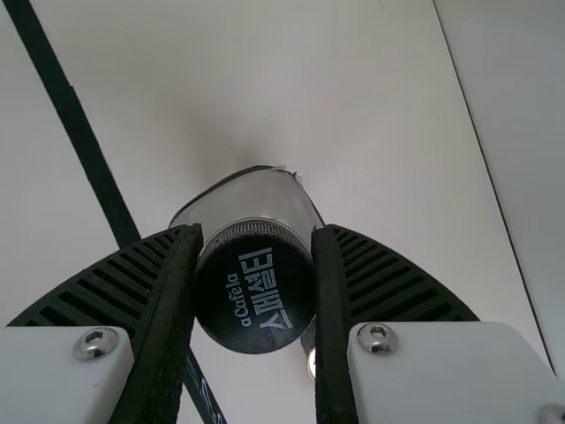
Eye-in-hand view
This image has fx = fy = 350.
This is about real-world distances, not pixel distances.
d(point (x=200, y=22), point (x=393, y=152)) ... 19.0 centimeters
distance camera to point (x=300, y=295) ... 10.6 centimeters
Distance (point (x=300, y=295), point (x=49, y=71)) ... 28.1 centimeters
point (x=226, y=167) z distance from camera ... 28.5 centimeters
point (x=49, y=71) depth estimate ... 26.7 centimeters
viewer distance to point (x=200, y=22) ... 27.3 centimeters
